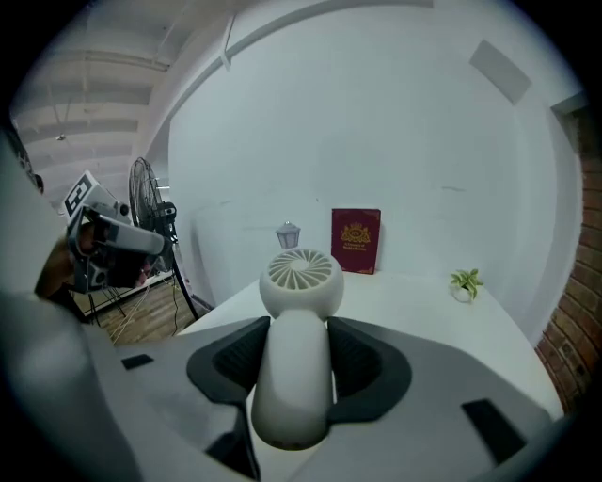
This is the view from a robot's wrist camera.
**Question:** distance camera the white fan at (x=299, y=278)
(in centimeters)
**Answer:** 11.0 cm.

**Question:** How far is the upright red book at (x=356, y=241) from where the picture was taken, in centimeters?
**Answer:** 45.0 cm.

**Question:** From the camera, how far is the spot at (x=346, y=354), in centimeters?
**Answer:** 7.4 cm.

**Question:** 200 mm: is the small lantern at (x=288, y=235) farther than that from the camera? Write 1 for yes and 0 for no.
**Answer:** 1

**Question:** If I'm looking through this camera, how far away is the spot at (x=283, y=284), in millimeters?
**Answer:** 109 mm.

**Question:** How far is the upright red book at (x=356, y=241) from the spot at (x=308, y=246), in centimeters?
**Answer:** 20.0 cm.

